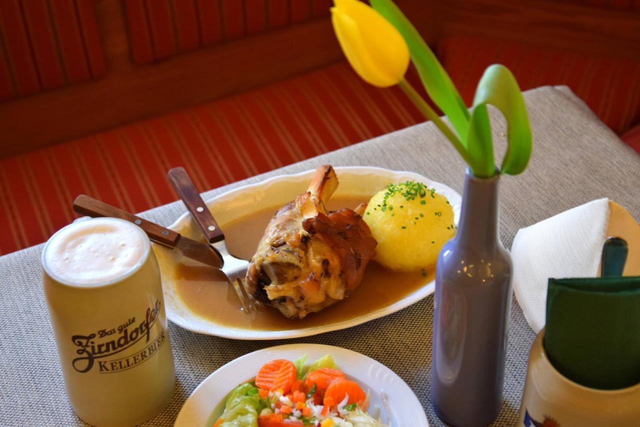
<question>gripper aperture needed for the sliced carrot at column 276, row 376?</question>
<answer>1.4 in</answer>
<question>Estimate the steak knife at column 150, row 231's real width, not how big it looks in the image.</question>
<answer>0.6 in</answer>
<question>Order the steak knife at column 150, row 231 and the sliced carrot at column 276, row 376 by distance to the camera: which is closest?</question>
<answer>the sliced carrot</answer>
